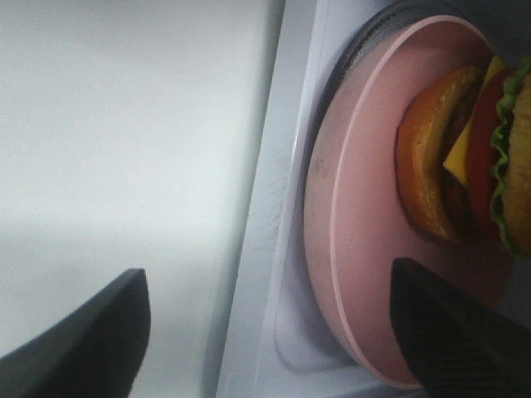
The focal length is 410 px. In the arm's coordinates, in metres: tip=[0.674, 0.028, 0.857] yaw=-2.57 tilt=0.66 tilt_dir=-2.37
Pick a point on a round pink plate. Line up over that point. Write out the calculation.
Round pink plate: pixel (358, 228)
Going straight down, the gripper lands at: (127, 203)
Offset right in the picture ~ 0.117 m
Offset up in the picture ~ -0.024 m
Picture right, in the arm's axes = (cos(yaw), sin(yaw)) = (cos(-2.57), sin(-2.57)) = (-0.841, -0.541)
Picture up, in the arm's axes = (-sin(yaw), cos(yaw)) = (0.541, -0.841)
Move = offset right * picture right + offset up * picture up = 0.117 * (-0.841, -0.541) + (-0.024) * (0.541, -0.841) = (-0.111, -0.043) m
Target = tip + move = (0.674, 0.028) + (-0.111, -0.043) = (0.563, -0.015) m
Length of the move = sqrt((-0.111)**2 + (-0.043)**2) = 0.119 m
Lined up before the move (within 0.02 m)? 0.119 >= 0.02, so no
